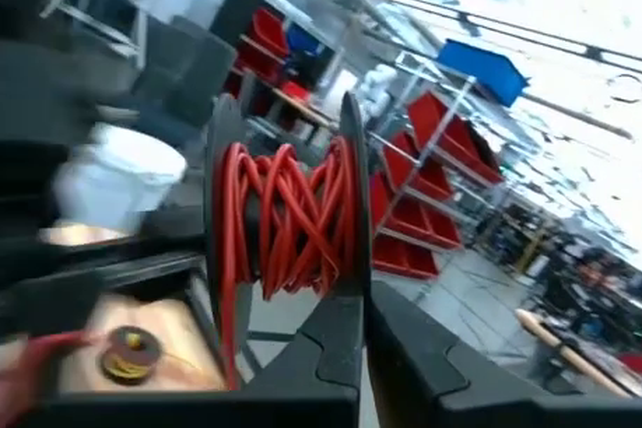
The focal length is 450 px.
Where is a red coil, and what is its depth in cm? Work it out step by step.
Position in the image: (308, 202)
Edges: (221, 262), (353, 262)
Apparent size = 353 - 221 = 132 px
Physical size ≈ 3.1 cm
Depth = focal length * physical size / apparent size = 450 * 3.1 / 132 = 10.6 cm
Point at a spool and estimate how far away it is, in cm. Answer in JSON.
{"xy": [227, 126], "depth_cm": 11.8}
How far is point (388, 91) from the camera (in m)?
3.40
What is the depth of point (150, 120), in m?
2.72
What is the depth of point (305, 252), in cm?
10.9
